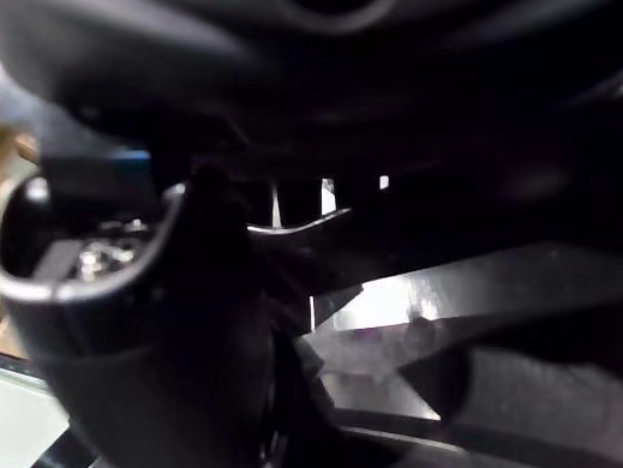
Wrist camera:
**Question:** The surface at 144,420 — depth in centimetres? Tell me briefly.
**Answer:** Approximately 6.5 centimetres.

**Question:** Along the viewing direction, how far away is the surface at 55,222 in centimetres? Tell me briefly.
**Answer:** Roughly 6.5 centimetres from the viewpoint.

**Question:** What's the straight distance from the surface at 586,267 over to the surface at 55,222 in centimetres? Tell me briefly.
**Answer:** Estimated: 10.8 centimetres.

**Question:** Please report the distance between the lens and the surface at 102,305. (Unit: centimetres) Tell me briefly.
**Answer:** Maybe 5.5 centimetres.

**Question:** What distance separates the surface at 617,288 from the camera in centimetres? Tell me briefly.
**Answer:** 7.6 centimetres or so.

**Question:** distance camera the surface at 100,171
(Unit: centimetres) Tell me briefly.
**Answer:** I'd say 6.2 centimetres.

